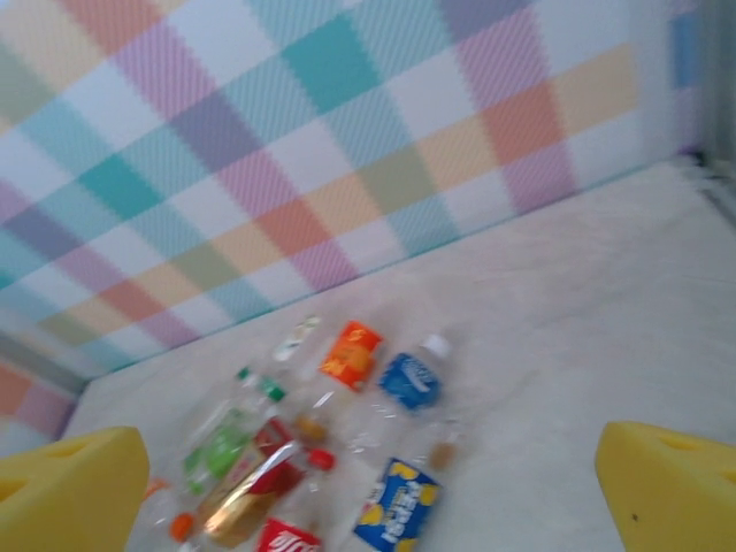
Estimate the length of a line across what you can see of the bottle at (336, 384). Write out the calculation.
Actual size ≈ 15.3 cm
Edge pixels: (302, 439), (371, 329)
Size in the image = √((371 - 302)² + (439 - 329)²) = 130 px
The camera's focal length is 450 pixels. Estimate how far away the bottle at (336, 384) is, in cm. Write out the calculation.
Depth = focal length × actual size / size in the image = 450 × 15.3 / 130 = 53.0 cm
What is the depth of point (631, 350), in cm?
45.0
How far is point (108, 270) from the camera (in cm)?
74.7
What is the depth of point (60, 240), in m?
0.703
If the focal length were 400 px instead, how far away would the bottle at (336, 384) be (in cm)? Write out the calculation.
Depth = focal length × actual size / size in the image = 400 × 15.3 / 130 = 47.1 cm
